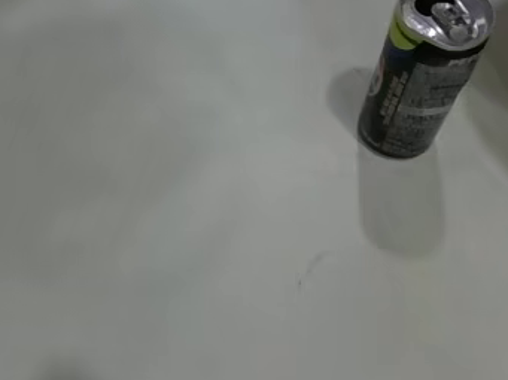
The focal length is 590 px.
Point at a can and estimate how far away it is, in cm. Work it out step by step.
Pixel: (432, 38)
Edge pixels: (381, 54), (466, 83)
Span in the image = √((466 − 381)² + (83 − 54)²) = 90 px
True span ≈ 4.9 cm
Depth = focal length × true span ÷ span in the image = 590 × 4.9 ÷ 90 = 32.1 cm
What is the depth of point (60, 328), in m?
0.32
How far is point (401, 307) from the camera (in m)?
0.34
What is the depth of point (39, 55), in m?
0.40
